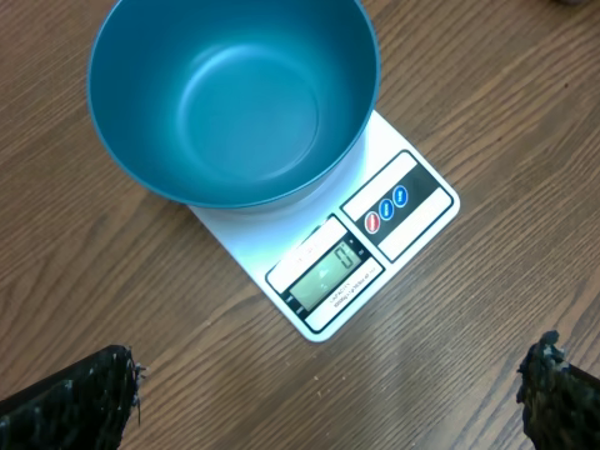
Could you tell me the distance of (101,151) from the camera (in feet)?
1.134

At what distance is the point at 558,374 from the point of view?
0.078 m

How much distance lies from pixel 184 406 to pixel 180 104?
0.216 metres

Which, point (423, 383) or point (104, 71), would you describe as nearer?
point (104, 71)

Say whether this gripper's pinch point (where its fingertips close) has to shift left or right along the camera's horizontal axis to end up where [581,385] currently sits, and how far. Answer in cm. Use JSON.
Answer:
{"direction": "right", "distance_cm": 4.6}

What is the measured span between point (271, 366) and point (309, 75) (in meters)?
0.214

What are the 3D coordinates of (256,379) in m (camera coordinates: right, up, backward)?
(-0.030, -0.111, -0.294)

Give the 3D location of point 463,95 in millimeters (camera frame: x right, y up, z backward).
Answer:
(136, 108, -327)

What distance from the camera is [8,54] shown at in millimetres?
374

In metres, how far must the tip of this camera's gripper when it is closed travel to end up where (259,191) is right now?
0.193

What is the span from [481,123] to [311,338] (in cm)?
21.7

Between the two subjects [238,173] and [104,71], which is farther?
[238,173]

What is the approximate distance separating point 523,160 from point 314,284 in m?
0.193

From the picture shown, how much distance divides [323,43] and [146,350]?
10.04 inches

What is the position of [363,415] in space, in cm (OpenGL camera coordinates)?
(4.5, -13.4, -28.2)

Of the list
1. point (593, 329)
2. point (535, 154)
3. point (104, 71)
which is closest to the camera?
point (104, 71)

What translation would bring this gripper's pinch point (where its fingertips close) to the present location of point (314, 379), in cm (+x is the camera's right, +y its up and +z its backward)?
(0.4, -7.7, -19.5)

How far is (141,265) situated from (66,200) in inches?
3.33

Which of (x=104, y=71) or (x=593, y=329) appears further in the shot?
(x=593, y=329)

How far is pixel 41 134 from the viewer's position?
1.162ft

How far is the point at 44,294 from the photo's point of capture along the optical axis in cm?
32.3

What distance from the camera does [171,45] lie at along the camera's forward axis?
285 mm

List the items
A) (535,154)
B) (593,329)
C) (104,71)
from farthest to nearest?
(535,154) > (593,329) > (104,71)

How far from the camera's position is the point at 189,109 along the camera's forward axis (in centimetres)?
29.8

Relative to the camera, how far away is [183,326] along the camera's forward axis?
1.009 feet

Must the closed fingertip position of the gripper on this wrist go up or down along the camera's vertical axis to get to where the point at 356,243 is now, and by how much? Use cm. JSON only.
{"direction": "up", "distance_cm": 2.1}

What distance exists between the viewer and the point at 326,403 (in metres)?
0.286
